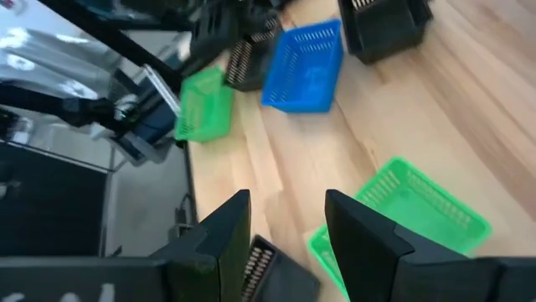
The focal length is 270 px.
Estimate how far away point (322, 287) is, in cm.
36.4
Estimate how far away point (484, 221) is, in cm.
24.8
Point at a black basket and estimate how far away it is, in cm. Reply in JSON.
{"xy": [383, 23], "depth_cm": 45.3}
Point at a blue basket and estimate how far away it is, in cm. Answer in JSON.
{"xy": [298, 91], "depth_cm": 50.5}
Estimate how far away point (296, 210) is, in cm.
42.5
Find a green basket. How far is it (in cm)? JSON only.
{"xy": [194, 122], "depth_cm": 62.2}
